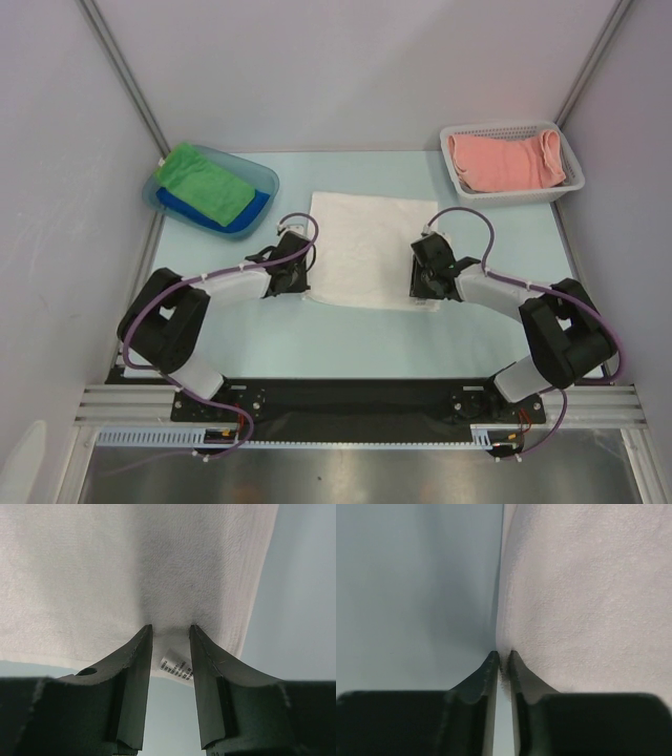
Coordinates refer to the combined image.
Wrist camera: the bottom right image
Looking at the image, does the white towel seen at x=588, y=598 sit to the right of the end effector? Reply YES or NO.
YES
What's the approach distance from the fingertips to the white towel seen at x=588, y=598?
26 mm along the approach axis.
